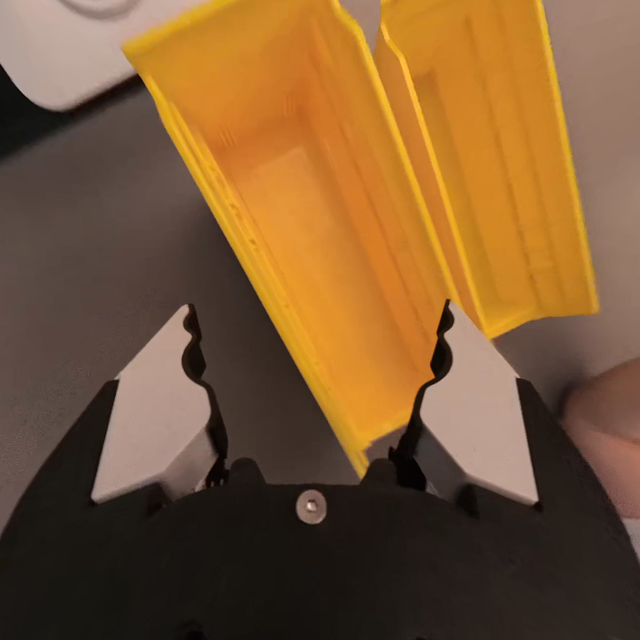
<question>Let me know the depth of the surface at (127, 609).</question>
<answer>1.5 inches or so.</answer>
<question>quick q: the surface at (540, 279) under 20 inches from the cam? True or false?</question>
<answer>true</answer>
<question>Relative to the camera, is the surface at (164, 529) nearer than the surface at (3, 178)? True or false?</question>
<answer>true</answer>
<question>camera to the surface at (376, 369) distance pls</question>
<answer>Looks like 11.1 inches.</answer>
